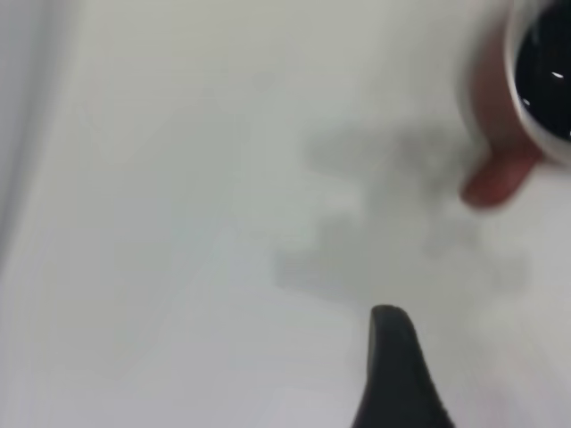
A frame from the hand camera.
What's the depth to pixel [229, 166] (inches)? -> 12.8 in
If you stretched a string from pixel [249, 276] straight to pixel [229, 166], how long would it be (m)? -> 0.069 m
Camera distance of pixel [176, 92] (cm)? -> 32.5 cm
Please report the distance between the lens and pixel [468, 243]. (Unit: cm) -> 31.4 cm
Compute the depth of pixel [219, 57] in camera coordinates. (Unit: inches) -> 12.5 in
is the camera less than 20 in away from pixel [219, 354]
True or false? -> true
